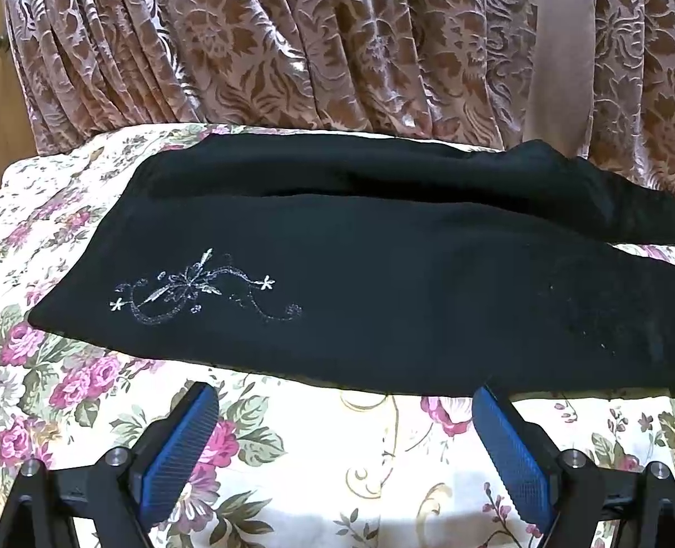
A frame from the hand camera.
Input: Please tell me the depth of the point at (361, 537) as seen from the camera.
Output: Depth: 11.9 cm.
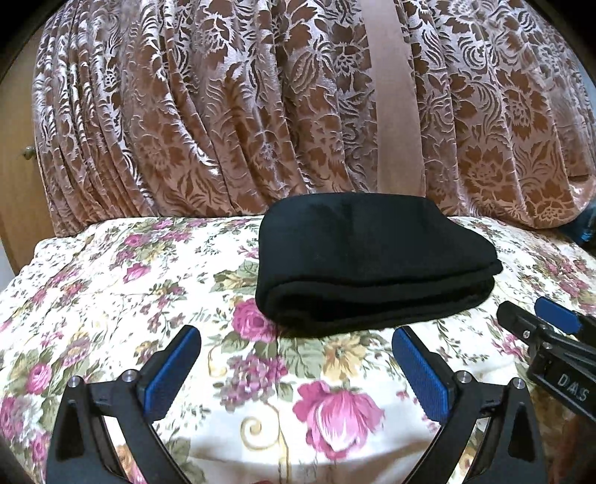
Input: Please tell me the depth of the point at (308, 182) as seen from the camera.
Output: Depth: 49.5 cm.
